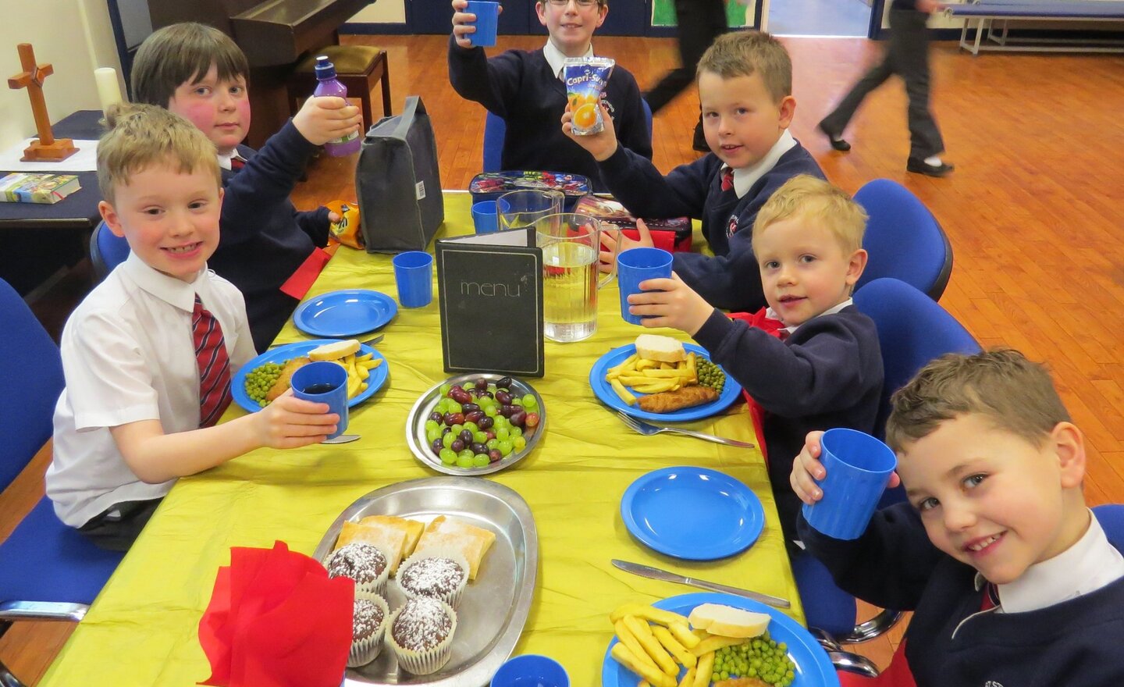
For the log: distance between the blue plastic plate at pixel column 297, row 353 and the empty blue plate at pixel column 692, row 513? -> 67.7 centimetres.
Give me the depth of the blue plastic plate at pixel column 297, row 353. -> 162.0 centimetres.
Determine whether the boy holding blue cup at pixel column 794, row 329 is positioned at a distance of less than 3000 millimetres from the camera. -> Yes.
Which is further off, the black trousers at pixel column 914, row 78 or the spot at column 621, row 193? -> The black trousers at pixel column 914, row 78.
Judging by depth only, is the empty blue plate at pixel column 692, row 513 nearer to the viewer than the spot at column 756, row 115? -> Yes.
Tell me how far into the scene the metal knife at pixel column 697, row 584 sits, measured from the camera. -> 119.7 centimetres.
